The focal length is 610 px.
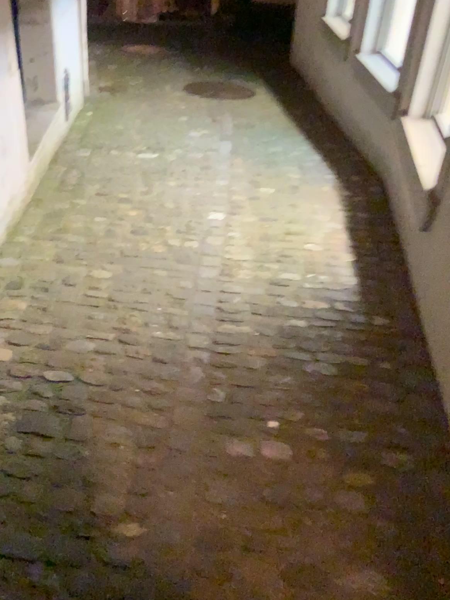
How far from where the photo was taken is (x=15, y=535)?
4.63 feet

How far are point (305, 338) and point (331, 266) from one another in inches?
23.7

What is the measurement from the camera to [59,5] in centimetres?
385

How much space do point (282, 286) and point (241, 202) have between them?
928mm

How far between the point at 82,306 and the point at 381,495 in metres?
1.25

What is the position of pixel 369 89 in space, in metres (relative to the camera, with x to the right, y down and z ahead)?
(1.02, -1.49, 4.35)

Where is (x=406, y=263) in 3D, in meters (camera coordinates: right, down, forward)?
(0.81, -0.17, 2.76)

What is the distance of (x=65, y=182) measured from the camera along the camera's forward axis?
134 inches

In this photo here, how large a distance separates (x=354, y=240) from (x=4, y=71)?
1740 millimetres

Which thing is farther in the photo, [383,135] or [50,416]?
[383,135]

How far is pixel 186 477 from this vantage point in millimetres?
1617

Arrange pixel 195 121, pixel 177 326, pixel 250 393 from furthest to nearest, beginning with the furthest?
1. pixel 195 121
2. pixel 177 326
3. pixel 250 393

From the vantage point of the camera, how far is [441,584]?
4.55ft

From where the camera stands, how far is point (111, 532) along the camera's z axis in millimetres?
1447

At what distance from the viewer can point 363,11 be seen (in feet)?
15.0

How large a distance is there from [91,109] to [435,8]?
2610mm

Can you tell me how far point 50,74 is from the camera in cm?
389

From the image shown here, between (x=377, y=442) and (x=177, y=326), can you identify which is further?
(x=177, y=326)

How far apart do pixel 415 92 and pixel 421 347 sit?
1.87 m

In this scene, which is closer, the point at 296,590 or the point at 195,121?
the point at 296,590

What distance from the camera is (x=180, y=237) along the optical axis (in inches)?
114

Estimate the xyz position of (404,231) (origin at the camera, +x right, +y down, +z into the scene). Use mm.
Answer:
(865, -333, 2992)

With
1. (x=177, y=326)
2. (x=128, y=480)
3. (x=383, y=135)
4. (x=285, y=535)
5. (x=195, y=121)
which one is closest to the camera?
(x=285, y=535)
